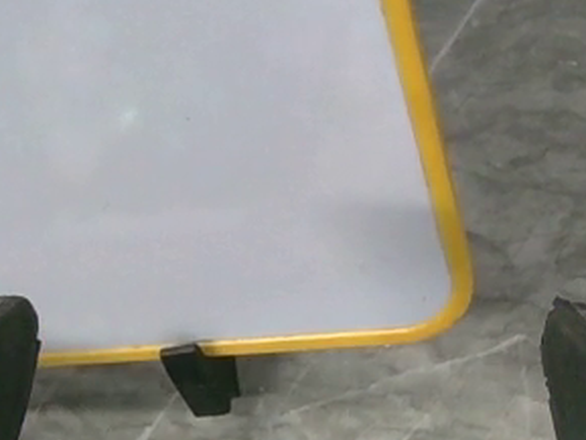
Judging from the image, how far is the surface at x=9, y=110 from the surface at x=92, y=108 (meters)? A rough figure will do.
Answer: ~0.02 m
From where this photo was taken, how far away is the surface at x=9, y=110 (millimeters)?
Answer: ~236 mm
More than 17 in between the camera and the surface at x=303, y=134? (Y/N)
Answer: N
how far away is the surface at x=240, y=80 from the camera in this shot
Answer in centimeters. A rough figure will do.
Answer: ~22 cm
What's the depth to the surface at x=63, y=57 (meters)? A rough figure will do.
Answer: ~0.22 m
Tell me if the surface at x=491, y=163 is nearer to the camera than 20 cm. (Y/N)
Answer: N
